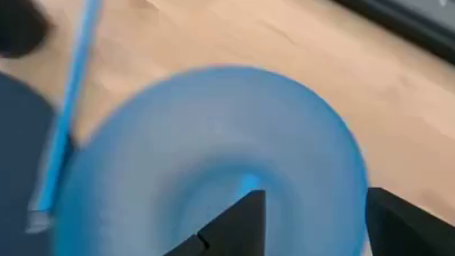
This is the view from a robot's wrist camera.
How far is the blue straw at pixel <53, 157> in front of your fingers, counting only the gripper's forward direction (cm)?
approximately 16.0 cm
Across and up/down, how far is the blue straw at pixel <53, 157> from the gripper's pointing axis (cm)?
left 18.6 cm / down 5.4 cm
